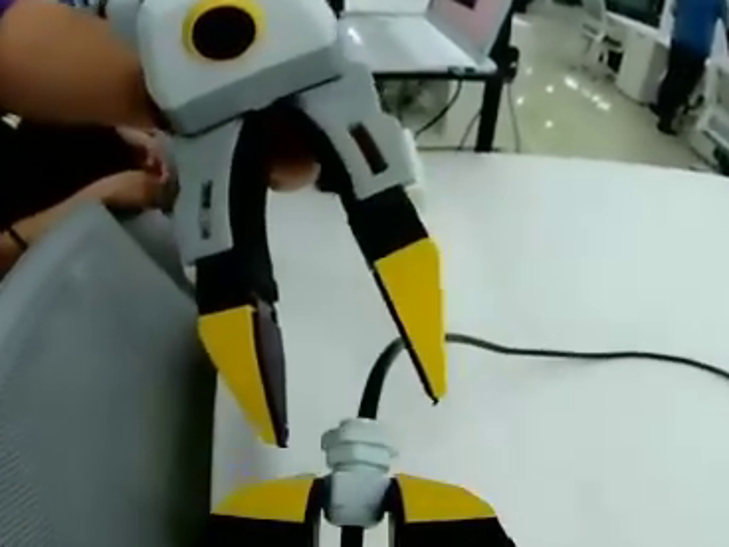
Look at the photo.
| sensor-to-pixel <60, 419> distance | 207 millimeters |
| pixel <569, 248> behind pixel <84, 522> (depth) | 298 millimeters |
| camera distance pixel <337, 98> minus pixel <250, 333> | 23 millimeters |
| real distance pixel <250, 333> to pixel <84, 522> | 203 millimeters |
| pixel <238, 6> distance from lens | 114 millimeters |
| distance from pixel <238, 6> to pixel <569, 248> | 481 millimeters |
| pixel <680, 175> to pixel <60, 419> dist | 1029 millimeters |
